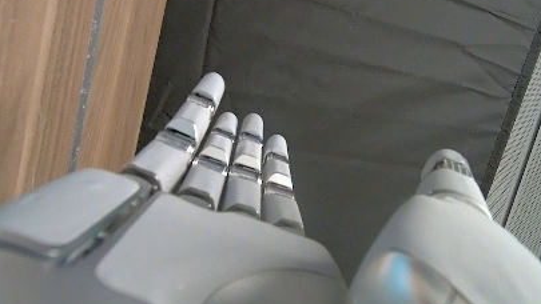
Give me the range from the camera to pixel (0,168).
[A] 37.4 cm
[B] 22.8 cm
[B] 22.8 cm
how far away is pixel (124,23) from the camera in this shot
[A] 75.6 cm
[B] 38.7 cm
[B] 38.7 cm
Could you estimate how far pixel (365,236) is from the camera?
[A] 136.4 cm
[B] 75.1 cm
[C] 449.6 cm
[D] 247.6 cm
[B] 75.1 cm
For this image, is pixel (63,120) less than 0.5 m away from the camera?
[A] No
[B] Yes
[B] Yes
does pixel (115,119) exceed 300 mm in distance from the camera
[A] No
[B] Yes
[B] Yes
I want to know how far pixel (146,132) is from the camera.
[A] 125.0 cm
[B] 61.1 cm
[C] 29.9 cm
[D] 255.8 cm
[B] 61.1 cm
